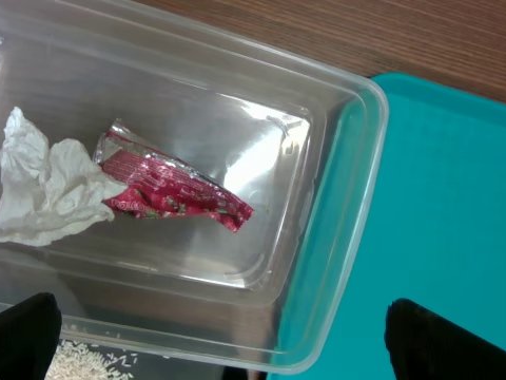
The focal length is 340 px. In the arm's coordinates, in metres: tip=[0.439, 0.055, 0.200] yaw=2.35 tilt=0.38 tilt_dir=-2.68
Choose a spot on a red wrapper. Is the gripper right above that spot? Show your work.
Red wrapper: pixel (171, 191)
Where the gripper would land: (195, 214)
Offset right in the picture ≈ -0.018 m
Offset up in the picture ≈ 0.018 m
Picture right, in the arm's axes = (cos(yaw), sin(yaw)) = (cos(2.35), sin(2.35)) = (-0.703, 0.711)
Picture up, in the arm's axes = (-sin(yaw), cos(yaw)) = (-0.711, -0.703)
Move = offset right × picture right + offset up × picture up = -0.018 × (-0.703, 0.711) + 0.018 × (-0.711, -0.703) = (0.000, -0.025) m
Goal = tip + move = (0.439, 0.055) + (0.000, -0.025) = (0.439, 0.030) m
Length of the move = √(0.000² + (-0.025)²) = 0.025 m
Lined up (within 0.02 m)? 0.025 ≥ 0.02, so no
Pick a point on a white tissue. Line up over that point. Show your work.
White tissue: pixel (58, 186)
Where the gripper would land: (195, 214)
Offset right in the picture ≈ -0.096 m
Offset up in the picture ≈ 0.022 m
Picture right, in the arm's axes = (cos(yaw), sin(yaw)) = (cos(2.35), sin(2.35)) = (-0.703, 0.711)
Picture up, in the arm's axes = (-sin(yaw), cos(yaw)) = (-0.711, -0.703)
Move = offset right × picture right + offset up × picture up = -0.096 × (-0.703, 0.711) + 0.022 × (-0.711, -0.703) = (0.052, -0.084) m
Goal = tip + move = (0.439, 0.055) + (0.052, -0.084) = (0.491, -0.029) m
Length of the move = √(0.052² + (-0.084)²) = 0.099 m
Lined up before moving (within 0.02 m)? 0.099 ≥ 0.02, so no
